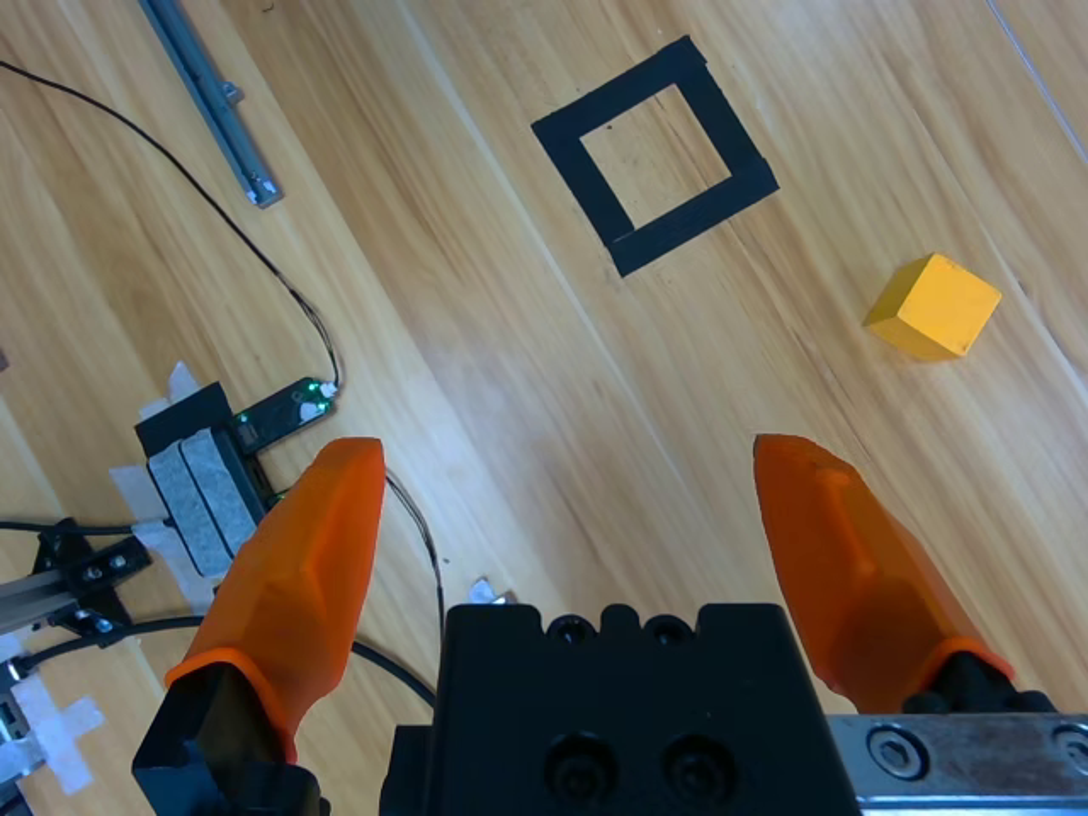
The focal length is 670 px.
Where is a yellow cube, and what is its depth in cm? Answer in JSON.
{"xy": [935, 306], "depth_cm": 33.0}
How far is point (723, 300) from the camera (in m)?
0.372
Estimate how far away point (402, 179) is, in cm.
37.7
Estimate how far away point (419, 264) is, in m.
0.376
